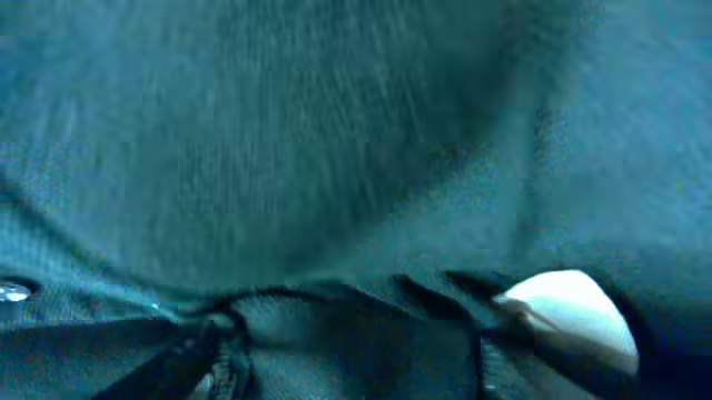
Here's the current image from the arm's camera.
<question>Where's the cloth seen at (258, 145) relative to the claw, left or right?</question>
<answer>The answer is left.</answer>
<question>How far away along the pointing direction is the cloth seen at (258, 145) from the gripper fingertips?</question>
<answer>Around 0.9 cm forward.</answer>
